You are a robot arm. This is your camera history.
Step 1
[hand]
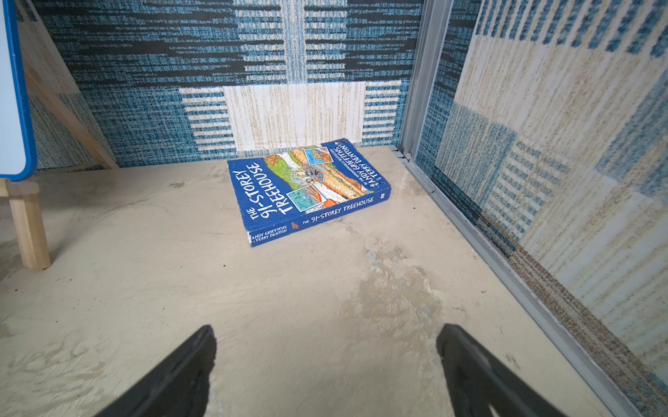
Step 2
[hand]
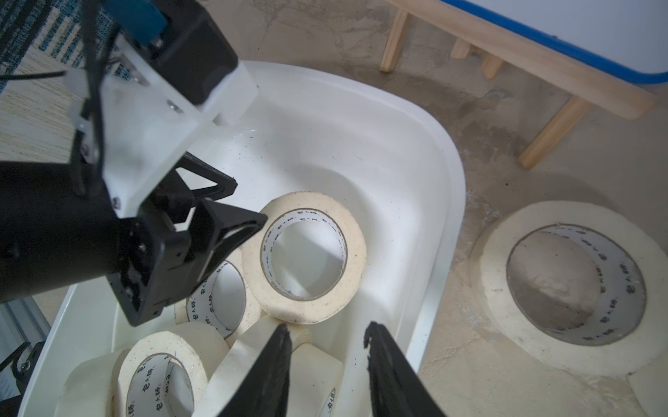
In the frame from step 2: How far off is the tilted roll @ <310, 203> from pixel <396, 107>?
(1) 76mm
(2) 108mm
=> 2
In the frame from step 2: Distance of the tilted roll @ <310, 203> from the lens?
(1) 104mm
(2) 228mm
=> 2
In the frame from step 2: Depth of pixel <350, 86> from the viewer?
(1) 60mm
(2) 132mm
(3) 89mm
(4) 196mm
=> 4
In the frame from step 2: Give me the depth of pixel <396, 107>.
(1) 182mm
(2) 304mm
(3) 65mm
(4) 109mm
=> 1
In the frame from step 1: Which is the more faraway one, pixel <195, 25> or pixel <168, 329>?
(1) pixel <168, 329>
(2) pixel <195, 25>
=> 2
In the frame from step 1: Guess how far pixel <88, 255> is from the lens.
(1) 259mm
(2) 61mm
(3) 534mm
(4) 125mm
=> 1
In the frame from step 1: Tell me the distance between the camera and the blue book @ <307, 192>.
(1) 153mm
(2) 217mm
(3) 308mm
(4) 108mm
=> 3
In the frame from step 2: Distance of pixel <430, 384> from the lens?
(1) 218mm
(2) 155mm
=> 1
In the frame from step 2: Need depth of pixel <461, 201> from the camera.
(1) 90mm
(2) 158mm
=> 2
